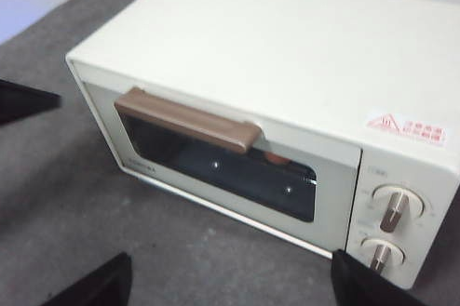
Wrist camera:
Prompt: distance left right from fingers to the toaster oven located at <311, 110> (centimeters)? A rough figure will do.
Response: right 6

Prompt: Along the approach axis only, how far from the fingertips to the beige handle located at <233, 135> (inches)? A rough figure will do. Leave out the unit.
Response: 8

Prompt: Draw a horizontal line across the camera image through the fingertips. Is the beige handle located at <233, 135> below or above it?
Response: above

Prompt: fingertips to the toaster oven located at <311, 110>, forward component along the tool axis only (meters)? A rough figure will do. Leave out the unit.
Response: 0.21

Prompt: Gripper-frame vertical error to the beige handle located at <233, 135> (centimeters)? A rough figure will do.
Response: down 3

